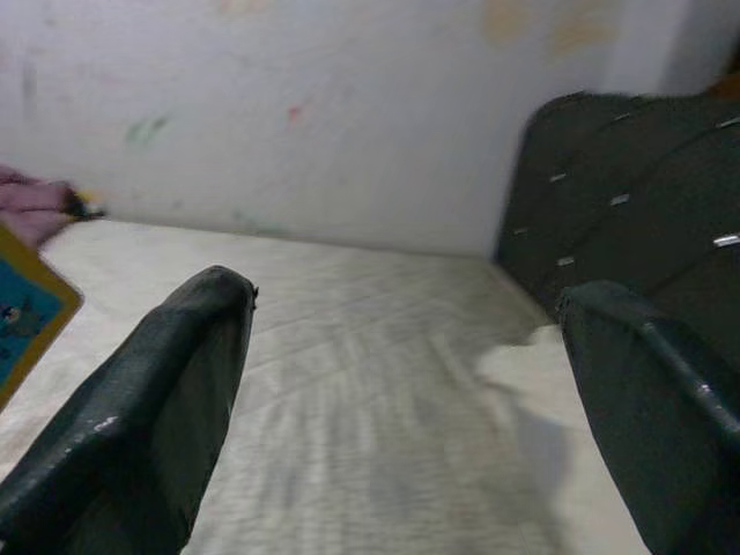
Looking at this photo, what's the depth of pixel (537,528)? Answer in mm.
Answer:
623
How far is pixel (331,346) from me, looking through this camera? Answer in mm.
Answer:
954
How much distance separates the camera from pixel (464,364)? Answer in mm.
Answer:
968
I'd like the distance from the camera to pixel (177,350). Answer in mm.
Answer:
66
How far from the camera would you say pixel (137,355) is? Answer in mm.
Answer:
64
